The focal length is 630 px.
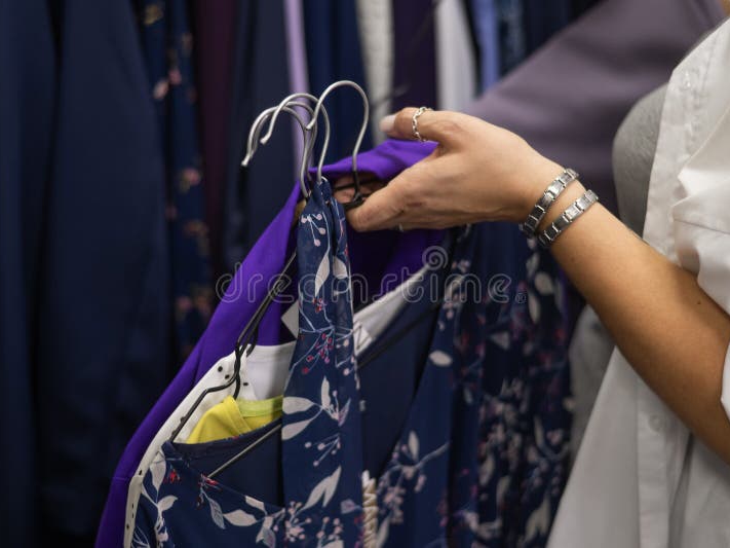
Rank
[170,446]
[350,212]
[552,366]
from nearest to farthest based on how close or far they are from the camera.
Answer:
[170,446] → [350,212] → [552,366]

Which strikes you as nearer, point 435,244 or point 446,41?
point 435,244

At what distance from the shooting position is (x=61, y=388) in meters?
0.73

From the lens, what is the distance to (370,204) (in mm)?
529

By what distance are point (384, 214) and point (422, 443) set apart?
214mm

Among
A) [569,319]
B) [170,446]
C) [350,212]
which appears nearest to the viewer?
[170,446]

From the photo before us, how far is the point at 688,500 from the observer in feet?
1.88

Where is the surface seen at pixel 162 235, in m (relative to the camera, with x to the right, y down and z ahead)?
(-0.24, -0.04, 0.74)

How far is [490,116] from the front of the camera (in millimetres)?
803

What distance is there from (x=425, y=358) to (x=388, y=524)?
0.51 ft

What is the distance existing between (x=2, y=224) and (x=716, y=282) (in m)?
0.66

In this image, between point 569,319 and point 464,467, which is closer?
point 464,467

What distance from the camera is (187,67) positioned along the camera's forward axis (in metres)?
0.75

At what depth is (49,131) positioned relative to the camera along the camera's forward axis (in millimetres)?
710

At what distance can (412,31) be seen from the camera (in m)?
0.87

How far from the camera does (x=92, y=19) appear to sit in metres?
0.68

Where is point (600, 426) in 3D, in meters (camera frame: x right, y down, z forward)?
(0.23, 0.15, 0.61)

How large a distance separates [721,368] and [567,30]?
1.79 feet

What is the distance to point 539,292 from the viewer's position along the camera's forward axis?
679 mm

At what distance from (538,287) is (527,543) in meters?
0.30

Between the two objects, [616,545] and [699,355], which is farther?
[616,545]

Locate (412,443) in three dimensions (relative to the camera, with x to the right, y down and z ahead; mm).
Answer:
(43, 153, 571)

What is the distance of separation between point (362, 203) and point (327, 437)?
198 millimetres
